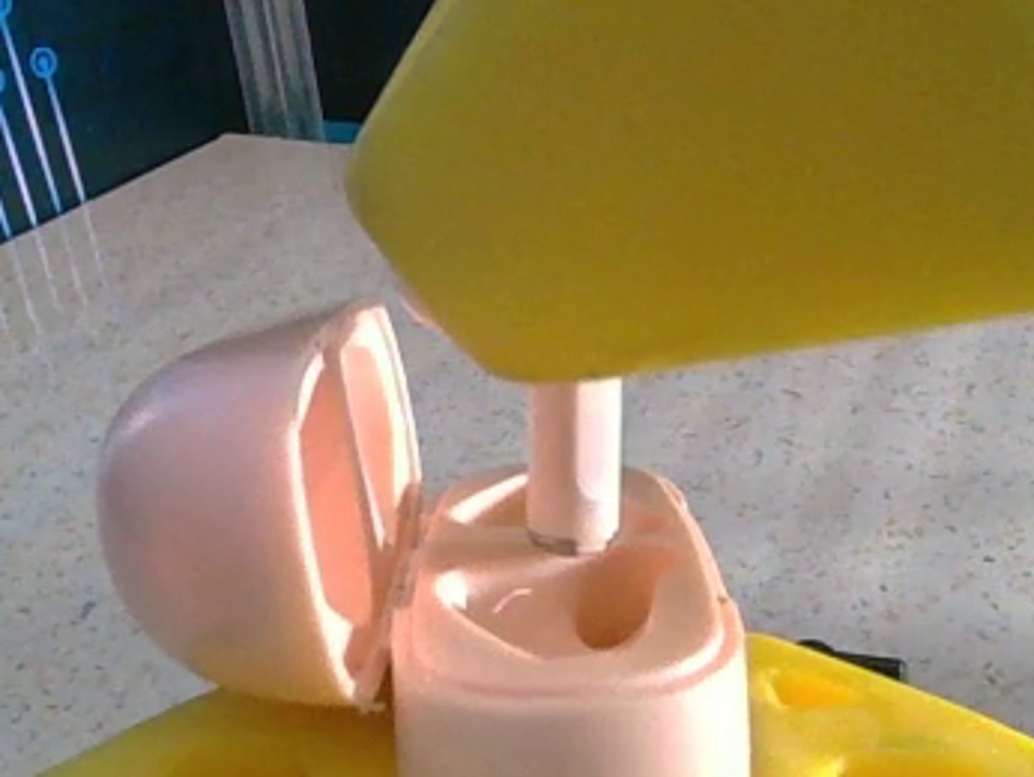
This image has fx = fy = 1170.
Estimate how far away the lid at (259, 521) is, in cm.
6.5
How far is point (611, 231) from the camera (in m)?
0.053
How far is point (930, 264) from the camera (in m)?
0.048
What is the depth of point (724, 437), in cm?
41.8
